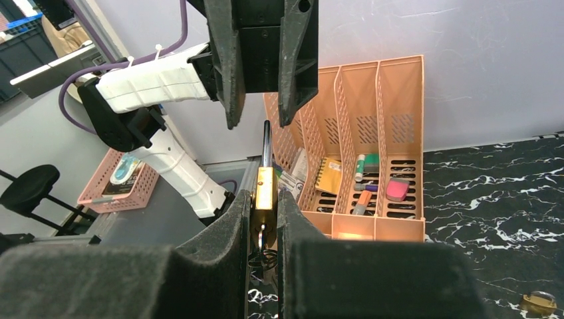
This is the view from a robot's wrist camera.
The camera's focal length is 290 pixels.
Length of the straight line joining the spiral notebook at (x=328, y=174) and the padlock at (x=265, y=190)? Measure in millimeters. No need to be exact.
Measured point to point, the spiral notebook and the padlock are 605 mm apart.
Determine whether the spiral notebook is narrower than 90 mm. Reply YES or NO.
YES
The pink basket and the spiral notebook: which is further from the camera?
Of the pink basket and the spiral notebook, the one with the larger depth is the pink basket.
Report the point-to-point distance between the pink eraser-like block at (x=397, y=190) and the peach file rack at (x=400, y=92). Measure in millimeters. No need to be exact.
Straight-line distance, the pink eraser-like block to the peach file rack: 214 mm.
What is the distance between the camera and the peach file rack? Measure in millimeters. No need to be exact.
The distance from the camera to the peach file rack is 612 mm.
